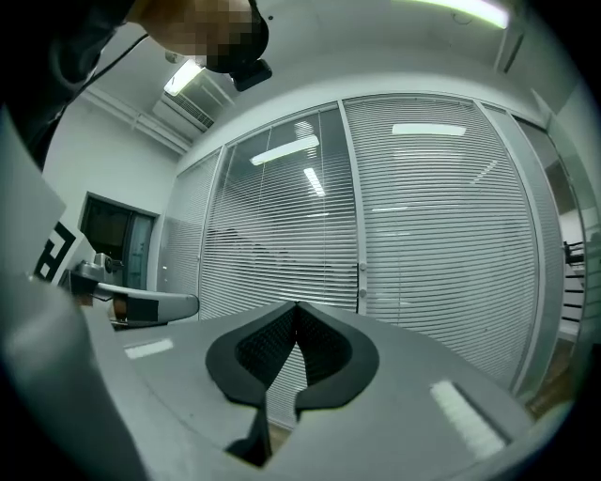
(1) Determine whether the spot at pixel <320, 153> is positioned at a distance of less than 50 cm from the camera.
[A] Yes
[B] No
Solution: B
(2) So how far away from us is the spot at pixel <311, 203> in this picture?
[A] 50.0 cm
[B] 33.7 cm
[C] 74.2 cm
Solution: C
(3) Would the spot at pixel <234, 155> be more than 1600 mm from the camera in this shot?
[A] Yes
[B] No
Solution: B
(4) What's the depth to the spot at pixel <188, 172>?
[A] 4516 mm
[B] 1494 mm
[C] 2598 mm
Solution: B
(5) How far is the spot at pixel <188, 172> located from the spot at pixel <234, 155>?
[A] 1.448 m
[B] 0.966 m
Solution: B
